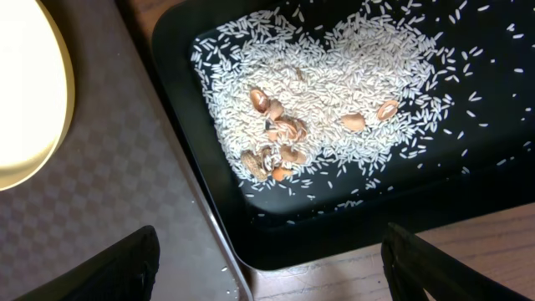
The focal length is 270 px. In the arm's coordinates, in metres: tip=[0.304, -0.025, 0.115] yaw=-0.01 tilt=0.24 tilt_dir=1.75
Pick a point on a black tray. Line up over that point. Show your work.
Black tray: pixel (439, 196)
Where the gripper would land: (272, 163)
Error right in the picture ≈ 0.128 m
Error up in the picture ≈ -0.024 m
Picture right, in the arm's axes = (cos(yaw), sin(yaw)) = (cos(-0.01), sin(-0.01)) = (1.000, -0.010)
Picture up, in the arm's axes = (-sin(yaw), cos(yaw)) = (0.010, 1.000)
Move = error right * picture right + error up * picture up = 0.128 * (1.000, -0.010) + (-0.024) * (0.010, 1.000) = (0.128, -0.025) m
New position = tip + move = (0.304, -0.025) + (0.128, -0.025) = (0.432, -0.050) m
Length of the move = sqrt(0.128^2 + (-0.025)^2) = 0.130 m
Lined up already (within 0.02 m)? 0.130 >= 0.02, so no
